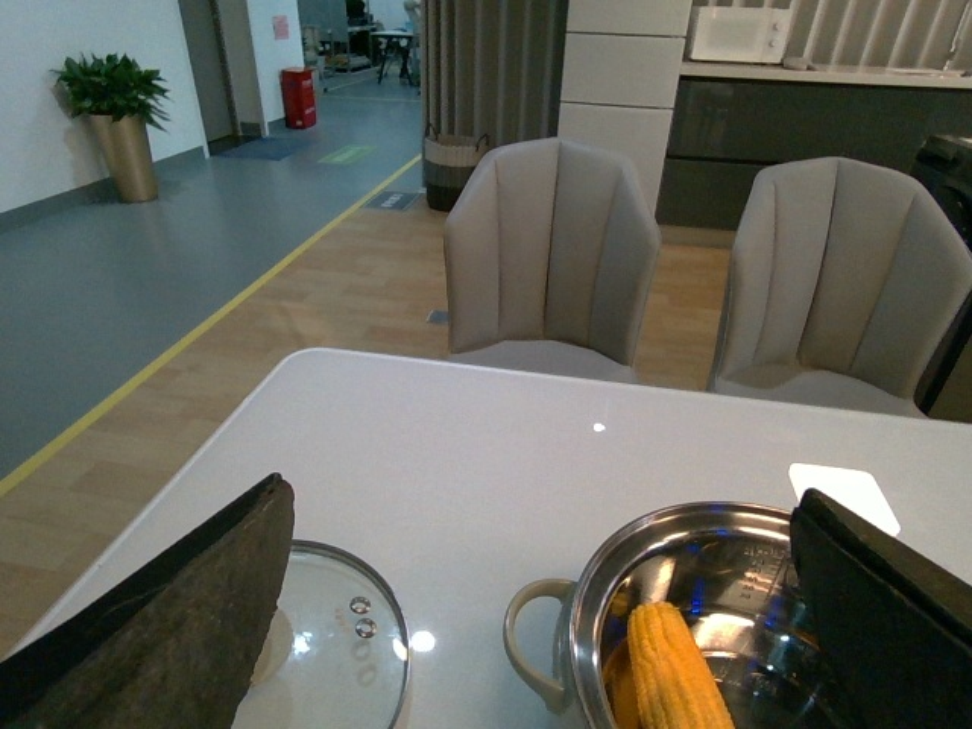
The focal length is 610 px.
Q: Measure the gap from the fingertips to the pot at (600, 571).
A: 29.0 cm.
Q: Is the target, the corn at (676, 670), left or right of where the fingers are?
A: Right.
Q: How much reach is still needed along the approach axis to get level with the corn at (676, 670)?
A: 13.0 cm.
Q: in gripper frame, up/down to the corn at (676, 670)?
A: 24.1 cm down.
